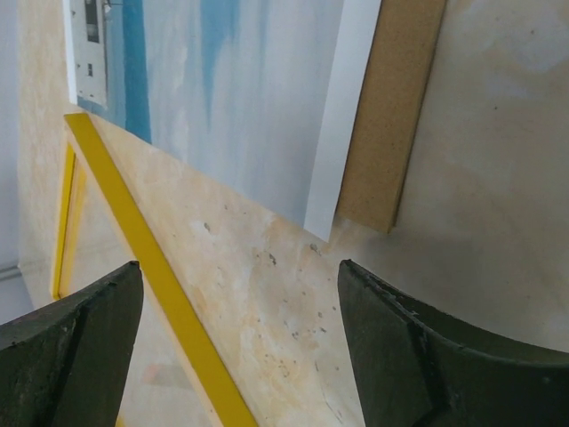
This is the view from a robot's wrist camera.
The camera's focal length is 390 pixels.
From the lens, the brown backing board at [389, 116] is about 13.1cm away.
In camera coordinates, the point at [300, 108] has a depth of 15.6cm.
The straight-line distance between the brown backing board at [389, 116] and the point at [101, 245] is 33.7cm.
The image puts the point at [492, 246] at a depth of 12.1cm.
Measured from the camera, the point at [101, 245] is 37.7cm away.
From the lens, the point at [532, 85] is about 10.6cm away.
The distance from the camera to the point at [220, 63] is 18.4cm.
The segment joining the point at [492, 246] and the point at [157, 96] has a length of 19.7cm.
